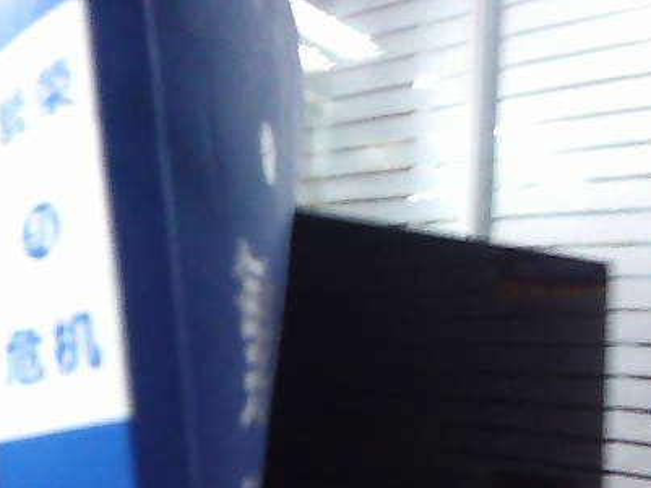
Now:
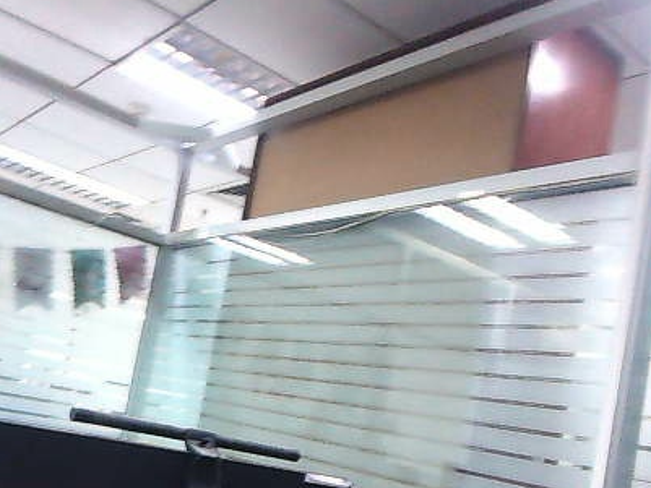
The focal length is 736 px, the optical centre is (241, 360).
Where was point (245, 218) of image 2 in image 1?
hidden
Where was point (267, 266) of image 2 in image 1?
hidden
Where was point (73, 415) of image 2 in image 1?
out of view
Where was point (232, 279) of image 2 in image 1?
hidden
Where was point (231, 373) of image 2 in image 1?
hidden
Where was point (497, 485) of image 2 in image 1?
hidden
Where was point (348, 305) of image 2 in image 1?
hidden
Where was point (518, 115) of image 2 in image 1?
out of view
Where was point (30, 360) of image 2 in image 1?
out of view
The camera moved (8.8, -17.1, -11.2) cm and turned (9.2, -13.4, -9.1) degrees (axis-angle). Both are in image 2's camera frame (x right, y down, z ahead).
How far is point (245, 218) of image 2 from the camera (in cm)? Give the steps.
In image 1: hidden, so can't triangulate
Depth by eye ≈ 259.2 cm
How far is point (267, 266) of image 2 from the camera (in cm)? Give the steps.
In image 1: hidden, so can't triangulate
Depth by eye ≈ 241.8 cm
